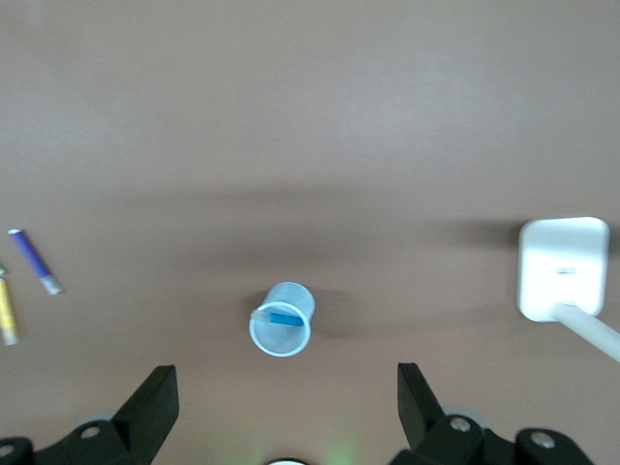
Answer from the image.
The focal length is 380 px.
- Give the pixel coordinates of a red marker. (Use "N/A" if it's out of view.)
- N/A
